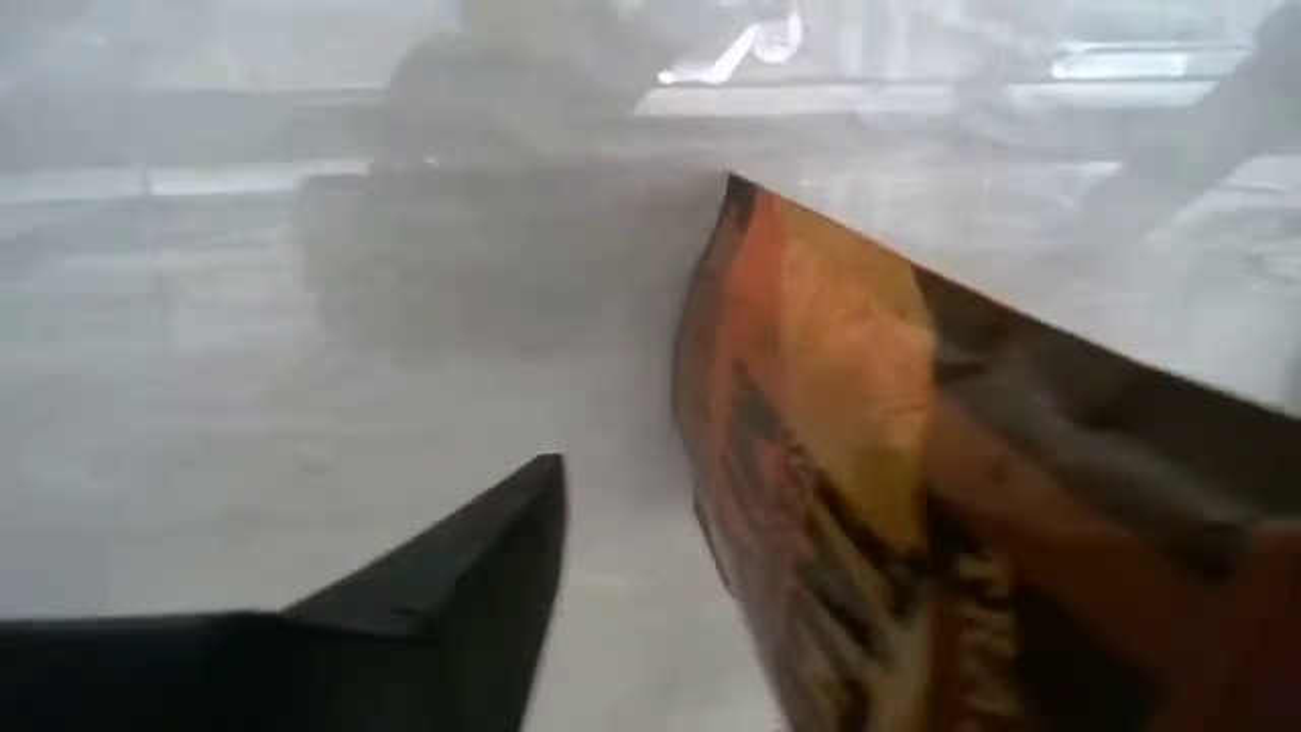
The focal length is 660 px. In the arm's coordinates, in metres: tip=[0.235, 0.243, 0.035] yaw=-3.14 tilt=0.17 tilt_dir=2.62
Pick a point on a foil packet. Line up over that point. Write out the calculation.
Foil packet: at (917, 507)
Where the gripper would land: (722, 480)
Error right in the picture: about 0.006 m
Error up in the picture: about 0.027 m (measured in the arm's xy plane; from this camera angle, the point appears below the landing spot)
Picture right, in the arm's axes = (cos(yaw), sin(yaw)) = (cos(-3.14), sin(-3.14)) = (-1.000, -0.002)
Picture up, in the arm's axes = (-sin(yaw), cos(yaw)) = (0.002, -1.000)
Move = error right * picture right + error up * picture up = 0.006 * (-1.000, -0.002) + 0.027 * (0.002, -1.000) = (-0.006, -0.027) m
New position = tip + move = (0.235, 0.243) + (-0.006, -0.027) = (0.229, 0.216) m
Length of the move = sqrt((-0.006)^2 + (-0.027)^2) = 0.028 m
Lined up to begin with (within 0.02 m)? 0.028 >= 0.02, so no
